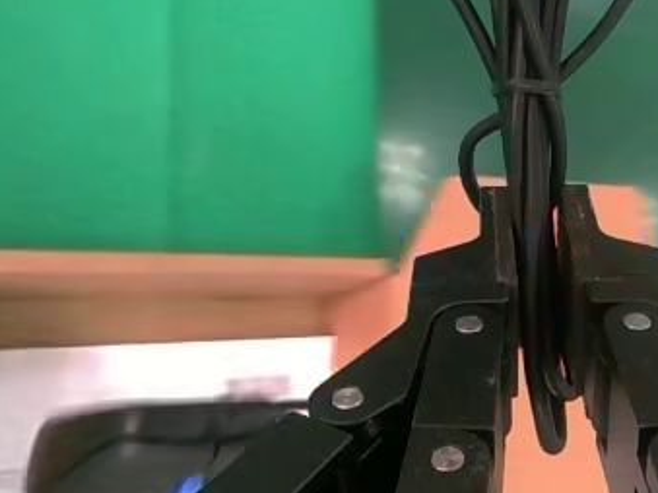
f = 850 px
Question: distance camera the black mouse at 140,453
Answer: 32.4 cm

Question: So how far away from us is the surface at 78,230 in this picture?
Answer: 37.6 cm

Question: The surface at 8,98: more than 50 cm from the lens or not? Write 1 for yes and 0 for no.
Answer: 0

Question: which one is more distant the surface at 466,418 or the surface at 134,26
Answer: the surface at 134,26

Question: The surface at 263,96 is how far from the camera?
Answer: 42.7 cm

